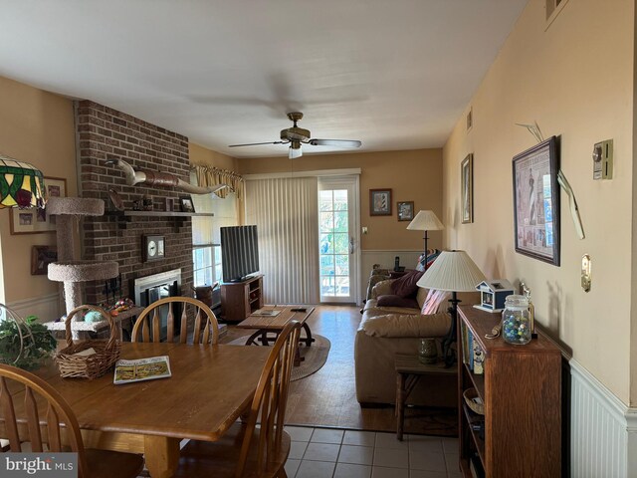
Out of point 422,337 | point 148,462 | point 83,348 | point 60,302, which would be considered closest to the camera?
point 148,462

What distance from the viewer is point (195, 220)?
5387 millimetres

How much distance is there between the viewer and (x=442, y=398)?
9.32ft

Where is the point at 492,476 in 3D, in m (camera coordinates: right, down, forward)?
(0.67, 0.91, 1.54)

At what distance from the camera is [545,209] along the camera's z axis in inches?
70.4

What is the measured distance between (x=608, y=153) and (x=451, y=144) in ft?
13.1

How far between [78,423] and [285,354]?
2.40 ft

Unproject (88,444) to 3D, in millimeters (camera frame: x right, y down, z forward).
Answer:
(-769, 686, 1339)

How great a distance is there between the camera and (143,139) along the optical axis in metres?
4.18

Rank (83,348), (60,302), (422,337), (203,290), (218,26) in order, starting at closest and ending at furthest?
1. (83,348)
2. (218,26)
3. (422,337)
4. (60,302)
5. (203,290)

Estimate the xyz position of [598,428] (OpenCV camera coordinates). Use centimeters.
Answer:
(94, 63, 134)

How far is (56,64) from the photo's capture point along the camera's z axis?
2.66 m

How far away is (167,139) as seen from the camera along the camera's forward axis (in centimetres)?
460

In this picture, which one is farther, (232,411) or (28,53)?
(28,53)

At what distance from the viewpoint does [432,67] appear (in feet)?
9.31

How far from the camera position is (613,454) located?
49.3 inches

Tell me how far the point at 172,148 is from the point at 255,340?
2.42 m

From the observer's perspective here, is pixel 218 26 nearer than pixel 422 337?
Yes

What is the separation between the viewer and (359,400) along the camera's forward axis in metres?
2.97

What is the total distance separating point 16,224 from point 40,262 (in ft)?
1.13

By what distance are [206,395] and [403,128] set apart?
4025 mm

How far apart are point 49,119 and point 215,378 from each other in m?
2.82

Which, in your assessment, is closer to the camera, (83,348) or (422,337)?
(83,348)
